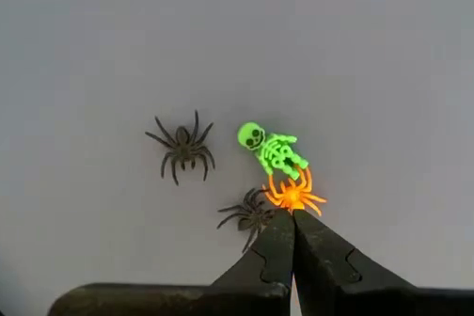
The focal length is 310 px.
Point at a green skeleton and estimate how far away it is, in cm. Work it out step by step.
Position in the image: (270, 147)
Edges: (238, 140), (307, 164)
Size in pixels = √((307 − 238)² + (164 − 140)²) = 73 px
True size ≈ 3.4 cm
Depth = focal length × true size ÷ size in pixels = 310 × 3.4 ÷ 73 = 14.4 cm
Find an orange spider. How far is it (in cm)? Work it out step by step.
Position in the image: (294, 197)
Edges: (276, 205), (312, 185)
Size in pixels = √((312 − 276)² + (205 − 185)²) = 41 px
True size ≈ 2.0 cm
Depth = focal length × true size ÷ size in pixels = 310 × 2.0 ÷ 41 = 15.1 cm
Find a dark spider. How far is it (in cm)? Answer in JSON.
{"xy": [186, 147], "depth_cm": 14.3}
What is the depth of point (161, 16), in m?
0.128
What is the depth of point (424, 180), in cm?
15.6
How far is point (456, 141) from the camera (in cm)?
15.2
